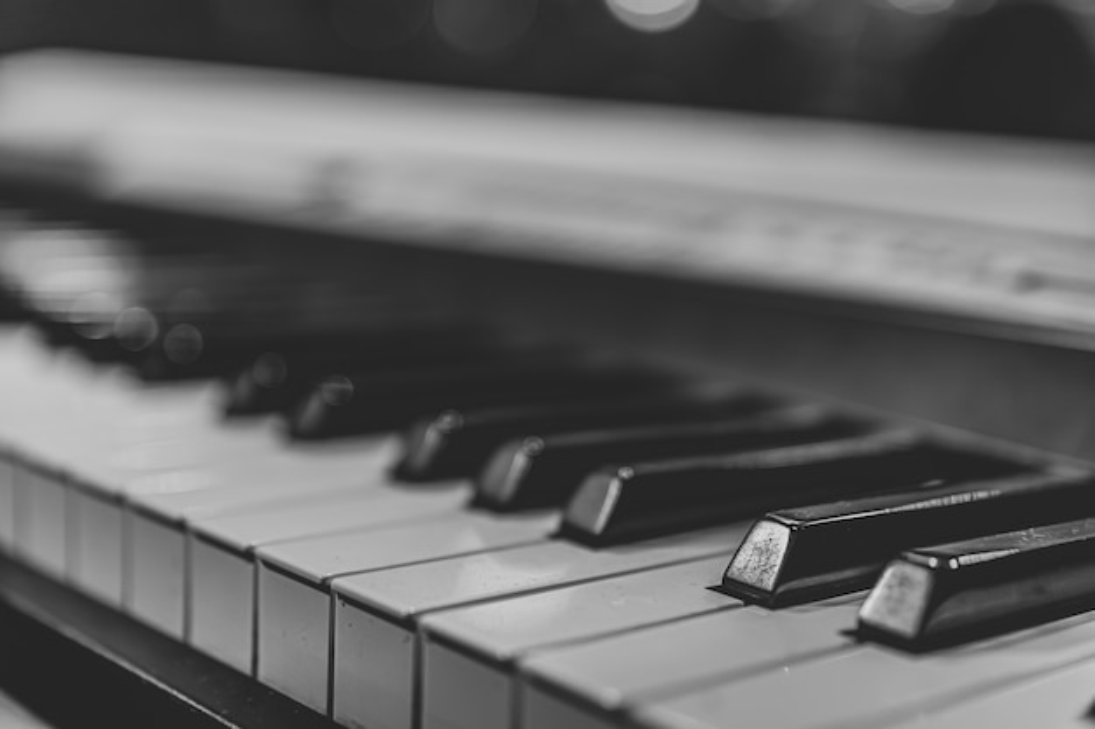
What's the black key @ (756,483)'s width? Report lengths in millimetres. Tell me briefly.
=> roughly 10 millimeters
Say the depth of the black key @ (756,483). Report lengths in millimetres. Tell me briefly.
=> 376 millimeters.
